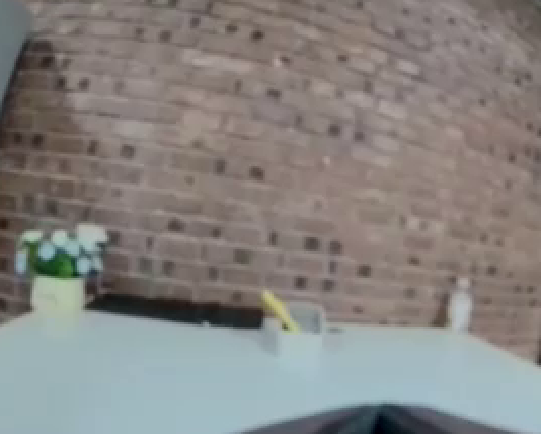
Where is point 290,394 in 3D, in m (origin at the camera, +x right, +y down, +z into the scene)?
(0.019, 0.277, 0.439)

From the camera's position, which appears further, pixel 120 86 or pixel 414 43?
pixel 414 43

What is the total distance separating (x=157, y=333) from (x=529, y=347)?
140.5cm

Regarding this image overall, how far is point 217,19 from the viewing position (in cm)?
87.8

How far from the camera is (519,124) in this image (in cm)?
94.8

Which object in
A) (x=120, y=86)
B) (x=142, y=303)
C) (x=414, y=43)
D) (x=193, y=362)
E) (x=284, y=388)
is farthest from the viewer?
(x=414, y=43)

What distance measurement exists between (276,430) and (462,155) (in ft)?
3.640

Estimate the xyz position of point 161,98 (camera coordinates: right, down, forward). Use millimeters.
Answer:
(-309, -323, 859)

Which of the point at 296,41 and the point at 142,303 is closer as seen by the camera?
the point at 142,303

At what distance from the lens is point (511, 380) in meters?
0.451

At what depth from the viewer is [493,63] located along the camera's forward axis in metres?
0.949

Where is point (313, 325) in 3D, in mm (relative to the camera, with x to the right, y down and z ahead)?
(86, 240, 650)

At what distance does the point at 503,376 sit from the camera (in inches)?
18.81

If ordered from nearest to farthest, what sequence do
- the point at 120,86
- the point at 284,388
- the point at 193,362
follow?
1. the point at 284,388
2. the point at 193,362
3. the point at 120,86

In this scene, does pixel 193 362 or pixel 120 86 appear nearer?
pixel 193 362

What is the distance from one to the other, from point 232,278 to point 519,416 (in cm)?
74.6

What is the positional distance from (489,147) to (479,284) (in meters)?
0.532

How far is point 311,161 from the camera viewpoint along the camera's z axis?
0.882m

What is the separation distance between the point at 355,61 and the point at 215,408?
972 millimetres

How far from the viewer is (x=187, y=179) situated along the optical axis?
85.6cm

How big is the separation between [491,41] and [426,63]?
39.0 centimetres

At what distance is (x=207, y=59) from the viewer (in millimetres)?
871

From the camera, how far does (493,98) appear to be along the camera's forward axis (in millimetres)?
941
